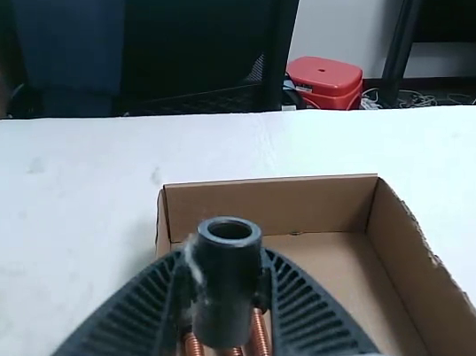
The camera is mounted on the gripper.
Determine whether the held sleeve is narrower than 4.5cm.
Yes
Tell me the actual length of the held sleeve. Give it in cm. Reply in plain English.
Estimated 4.2cm.
